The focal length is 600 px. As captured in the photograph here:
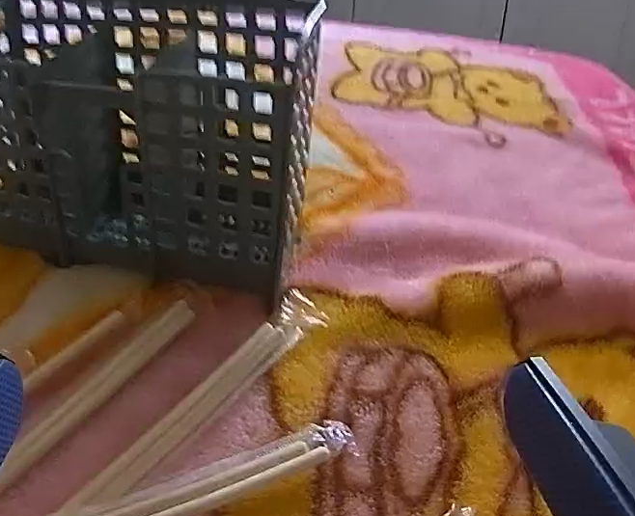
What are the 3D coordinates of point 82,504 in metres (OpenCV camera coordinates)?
(-0.077, 0.086, 0.177)

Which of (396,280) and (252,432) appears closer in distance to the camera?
(252,432)

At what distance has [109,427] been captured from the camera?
0.678ft

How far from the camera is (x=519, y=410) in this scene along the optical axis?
0.106 m

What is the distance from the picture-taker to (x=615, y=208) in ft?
1.172

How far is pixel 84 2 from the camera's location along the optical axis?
26.2 centimetres

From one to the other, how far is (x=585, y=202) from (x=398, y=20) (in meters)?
1.269

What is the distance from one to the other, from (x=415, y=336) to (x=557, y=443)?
167 millimetres

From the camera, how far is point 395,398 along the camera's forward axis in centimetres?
23.2

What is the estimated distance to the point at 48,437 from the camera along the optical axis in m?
0.195

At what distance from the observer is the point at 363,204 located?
1.101 ft

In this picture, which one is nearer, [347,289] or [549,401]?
[549,401]

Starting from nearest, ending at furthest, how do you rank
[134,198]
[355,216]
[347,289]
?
[134,198], [347,289], [355,216]

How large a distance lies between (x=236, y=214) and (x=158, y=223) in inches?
1.49

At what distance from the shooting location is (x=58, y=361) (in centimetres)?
21.7

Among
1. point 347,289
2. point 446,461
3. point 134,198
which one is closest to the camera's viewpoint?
point 446,461

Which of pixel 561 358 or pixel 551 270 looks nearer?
pixel 561 358

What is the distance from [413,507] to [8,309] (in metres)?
0.194

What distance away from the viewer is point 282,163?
22.3 cm

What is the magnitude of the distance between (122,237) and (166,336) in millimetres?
58

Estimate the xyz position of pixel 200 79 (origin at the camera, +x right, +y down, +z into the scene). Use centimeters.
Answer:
(-4.2, -6.5, 20.7)

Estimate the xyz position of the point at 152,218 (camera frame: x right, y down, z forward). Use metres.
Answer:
(-0.072, -0.017, 0.252)

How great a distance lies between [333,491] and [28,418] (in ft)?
0.382
